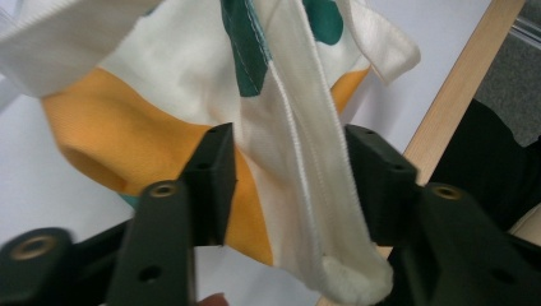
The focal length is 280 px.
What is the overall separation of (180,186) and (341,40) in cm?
19.5

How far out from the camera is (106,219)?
187mm

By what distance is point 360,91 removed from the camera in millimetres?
230

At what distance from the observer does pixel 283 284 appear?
0.183 meters

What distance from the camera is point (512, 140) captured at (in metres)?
0.346

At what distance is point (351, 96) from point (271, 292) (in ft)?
0.527

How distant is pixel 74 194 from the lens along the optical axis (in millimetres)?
191

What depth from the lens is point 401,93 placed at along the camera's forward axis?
232 mm

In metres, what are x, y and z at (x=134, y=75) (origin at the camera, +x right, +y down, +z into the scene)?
(-0.092, -0.052, 0.187)

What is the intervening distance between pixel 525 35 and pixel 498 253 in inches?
51.12

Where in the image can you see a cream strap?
(306, 172)

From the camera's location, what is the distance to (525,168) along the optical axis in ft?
1.087

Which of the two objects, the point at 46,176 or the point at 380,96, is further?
the point at 380,96

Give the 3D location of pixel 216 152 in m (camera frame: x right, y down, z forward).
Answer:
(-0.018, 0.000, 0.090)

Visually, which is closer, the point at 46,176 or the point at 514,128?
the point at 46,176

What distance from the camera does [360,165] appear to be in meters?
0.094

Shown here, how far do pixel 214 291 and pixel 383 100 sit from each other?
0.192m

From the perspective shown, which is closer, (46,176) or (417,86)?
(46,176)
